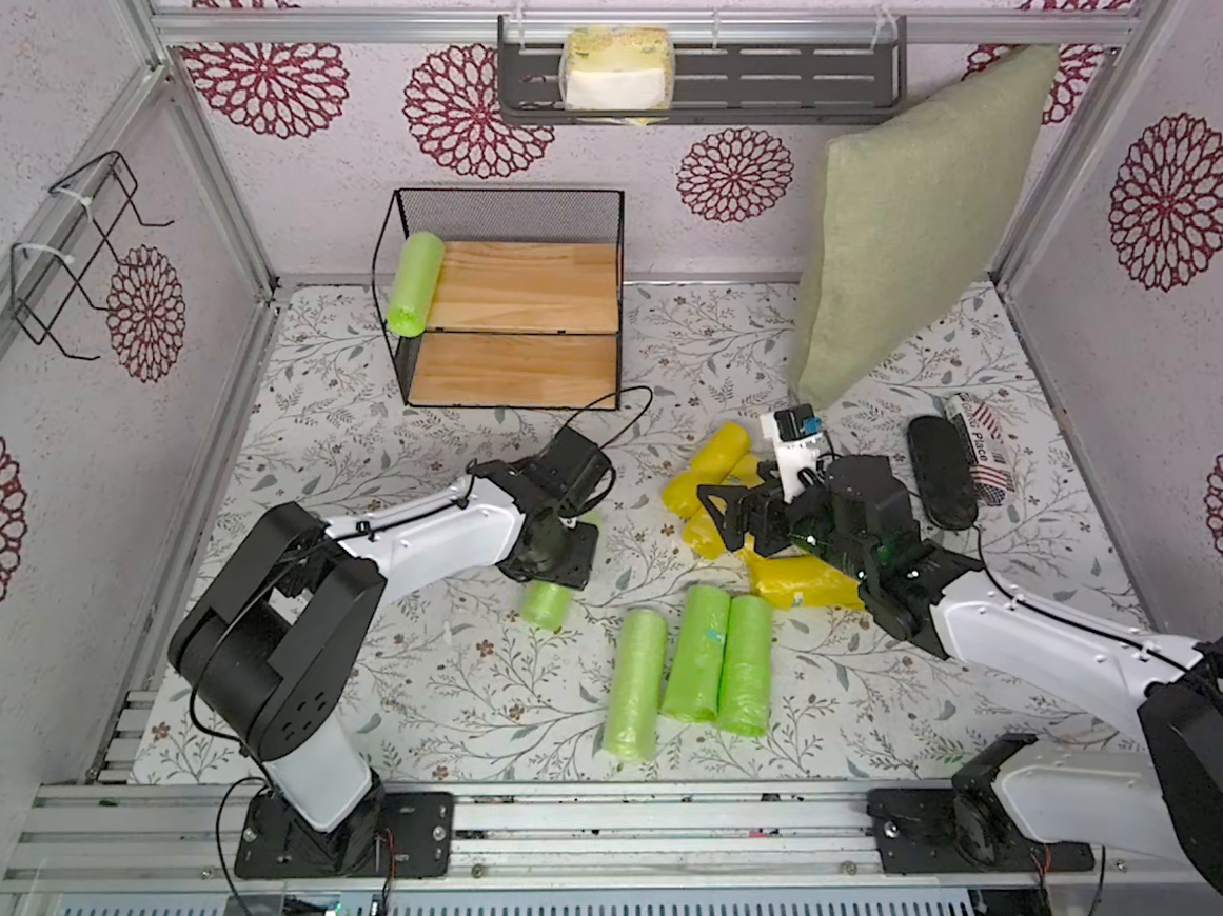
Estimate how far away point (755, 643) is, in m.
0.84
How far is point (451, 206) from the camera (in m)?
1.18
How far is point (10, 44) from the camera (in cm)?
74.4
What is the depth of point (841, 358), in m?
1.01
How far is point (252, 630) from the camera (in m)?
0.48
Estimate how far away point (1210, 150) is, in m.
0.87
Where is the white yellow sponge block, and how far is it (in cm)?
(609, 73), 92.4 cm
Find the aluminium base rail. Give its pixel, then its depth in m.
(502, 835), 0.764 m
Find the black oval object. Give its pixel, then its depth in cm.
(948, 439), 103.3 cm
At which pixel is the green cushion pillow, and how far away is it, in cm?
(916, 198), 85.9 cm
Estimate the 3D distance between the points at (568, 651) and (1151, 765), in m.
0.54
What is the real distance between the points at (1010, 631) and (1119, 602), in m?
0.47
